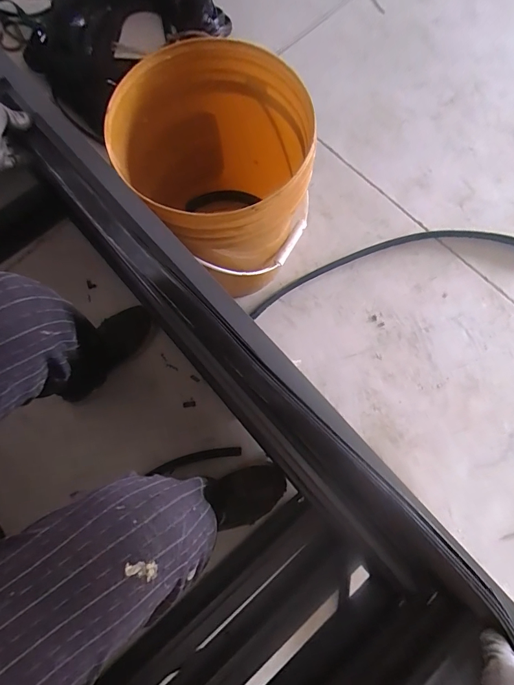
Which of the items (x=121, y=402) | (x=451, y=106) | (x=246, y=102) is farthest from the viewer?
(x=451, y=106)

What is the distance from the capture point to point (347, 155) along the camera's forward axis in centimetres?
96.9

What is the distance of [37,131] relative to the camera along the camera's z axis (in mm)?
520

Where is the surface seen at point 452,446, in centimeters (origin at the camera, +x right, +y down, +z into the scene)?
(40.9, 21.7, 77.6)

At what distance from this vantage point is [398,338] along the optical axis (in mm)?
853

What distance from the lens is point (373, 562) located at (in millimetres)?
568

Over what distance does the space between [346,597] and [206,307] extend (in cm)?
48.9

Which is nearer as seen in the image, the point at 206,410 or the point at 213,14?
the point at 206,410

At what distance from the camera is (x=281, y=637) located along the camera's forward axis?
56.7 centimetres

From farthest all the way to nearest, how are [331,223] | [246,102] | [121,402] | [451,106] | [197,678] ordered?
[451,106] → [331,223] → [121,402] → [246,102] → [197,678]

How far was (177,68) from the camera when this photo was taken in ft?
2.000

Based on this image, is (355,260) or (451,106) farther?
(451,106)

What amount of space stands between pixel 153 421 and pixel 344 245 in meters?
0.608

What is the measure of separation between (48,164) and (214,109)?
34.6 centimetres

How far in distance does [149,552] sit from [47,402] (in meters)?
0.622

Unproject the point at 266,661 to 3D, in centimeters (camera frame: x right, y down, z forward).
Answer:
(1.4, 47.5, 55.4)

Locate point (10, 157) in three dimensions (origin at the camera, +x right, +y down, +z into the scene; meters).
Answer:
(-0.346, -0.260, 0.521)

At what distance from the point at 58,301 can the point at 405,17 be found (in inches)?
52.57

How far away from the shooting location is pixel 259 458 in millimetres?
769

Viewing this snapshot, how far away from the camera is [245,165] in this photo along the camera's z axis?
0.833 m

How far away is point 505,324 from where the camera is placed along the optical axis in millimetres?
845

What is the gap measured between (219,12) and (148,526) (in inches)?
51.39
